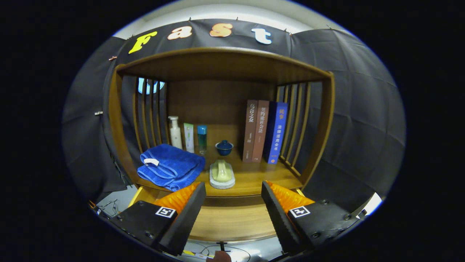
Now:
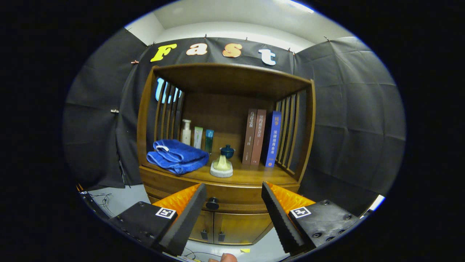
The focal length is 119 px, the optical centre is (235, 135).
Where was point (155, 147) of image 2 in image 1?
[144, 162]
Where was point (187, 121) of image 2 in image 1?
[174, 119]
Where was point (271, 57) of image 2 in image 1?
[266, 36]
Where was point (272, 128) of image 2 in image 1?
[276, 123]
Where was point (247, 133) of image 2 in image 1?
[247, 129]
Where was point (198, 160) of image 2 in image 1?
[194, 168]
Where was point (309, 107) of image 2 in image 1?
[324, 106]
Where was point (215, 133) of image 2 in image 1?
[208, 127]
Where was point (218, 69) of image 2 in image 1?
[206, 55]
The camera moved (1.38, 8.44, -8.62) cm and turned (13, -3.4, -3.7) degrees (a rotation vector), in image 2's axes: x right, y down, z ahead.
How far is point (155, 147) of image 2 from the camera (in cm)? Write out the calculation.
Same point in image 1: (144, 162)
Lens distortion: too large to triangulate
Depth by eye: about 36.1 cm
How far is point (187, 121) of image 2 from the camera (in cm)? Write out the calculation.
Same point in image 1: (174, 119)
Lens distortion: too large to triangulate
Depth by eye: about 53.5 cm
